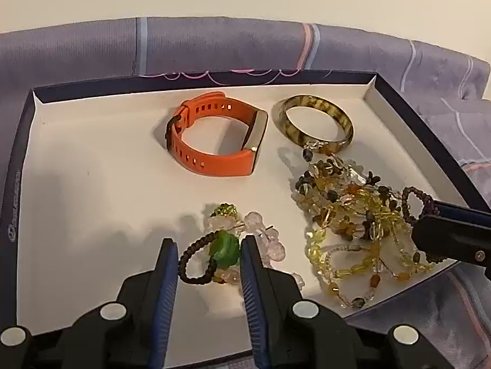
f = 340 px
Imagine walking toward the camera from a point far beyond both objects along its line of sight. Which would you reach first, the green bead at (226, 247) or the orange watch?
The orange watch.
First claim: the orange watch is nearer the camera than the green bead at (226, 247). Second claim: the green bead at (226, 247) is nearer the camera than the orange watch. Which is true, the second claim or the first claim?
The second claim.
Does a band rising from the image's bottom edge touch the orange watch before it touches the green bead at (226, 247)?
No.
